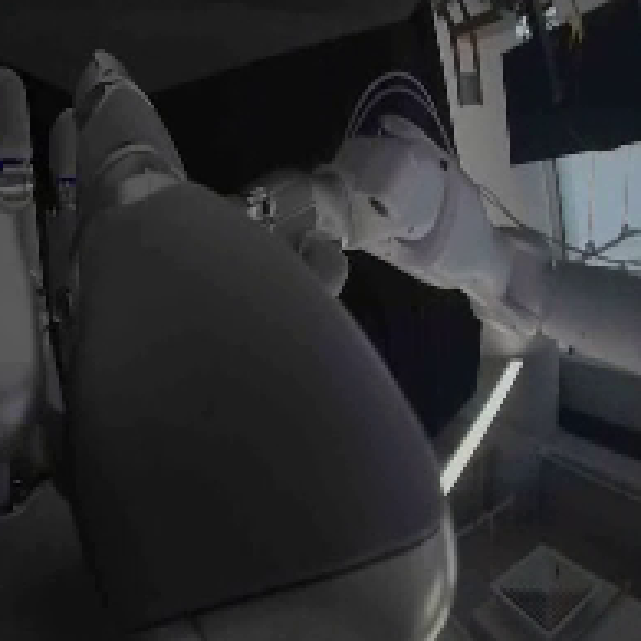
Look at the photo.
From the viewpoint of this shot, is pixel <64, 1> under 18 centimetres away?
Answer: no
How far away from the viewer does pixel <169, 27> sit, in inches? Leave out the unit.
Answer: 18.7
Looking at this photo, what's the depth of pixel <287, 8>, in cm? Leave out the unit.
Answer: 54.1
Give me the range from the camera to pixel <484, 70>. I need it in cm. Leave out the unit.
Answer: 327.0
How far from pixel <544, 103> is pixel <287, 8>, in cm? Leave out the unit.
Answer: 118.6
